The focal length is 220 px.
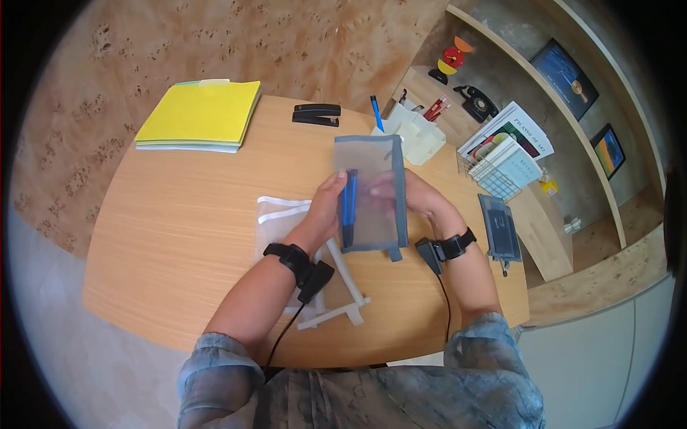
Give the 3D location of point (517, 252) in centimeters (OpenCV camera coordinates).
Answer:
(55.6, 9.7, 54.9)

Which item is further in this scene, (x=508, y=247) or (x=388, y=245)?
(x=508, y=247)

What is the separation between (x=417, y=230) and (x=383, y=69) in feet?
3.347

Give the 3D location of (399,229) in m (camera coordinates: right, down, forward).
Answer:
(0.091, 0.012, 0.367)

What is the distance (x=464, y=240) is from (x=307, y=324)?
29.0 cm

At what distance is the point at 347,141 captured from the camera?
37.3 centimetres

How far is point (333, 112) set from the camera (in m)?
0.492

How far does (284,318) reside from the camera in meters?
0.317

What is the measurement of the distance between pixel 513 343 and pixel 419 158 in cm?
48.5

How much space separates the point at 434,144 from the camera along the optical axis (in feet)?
1.746

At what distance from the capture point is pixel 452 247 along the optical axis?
339mm

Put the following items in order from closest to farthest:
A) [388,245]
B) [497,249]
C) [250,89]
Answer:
[388,245]
[250,89]
[497,249]

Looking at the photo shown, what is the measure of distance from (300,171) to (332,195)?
0.166 meters

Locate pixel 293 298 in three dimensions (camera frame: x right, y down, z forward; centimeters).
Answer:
(-8.3, 12.3, 33.4)

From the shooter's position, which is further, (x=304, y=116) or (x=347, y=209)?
(x=304, y=116)

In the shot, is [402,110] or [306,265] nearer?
[306,265]

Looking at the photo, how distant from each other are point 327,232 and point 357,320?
153 mm

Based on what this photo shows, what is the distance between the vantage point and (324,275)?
0.339 metres

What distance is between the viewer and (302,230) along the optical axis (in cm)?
33.0

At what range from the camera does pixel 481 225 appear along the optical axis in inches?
22.13

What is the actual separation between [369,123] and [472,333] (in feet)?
1.802

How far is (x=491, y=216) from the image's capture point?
575 millimetres

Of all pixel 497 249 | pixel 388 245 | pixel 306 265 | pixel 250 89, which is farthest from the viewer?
pixel 497 249
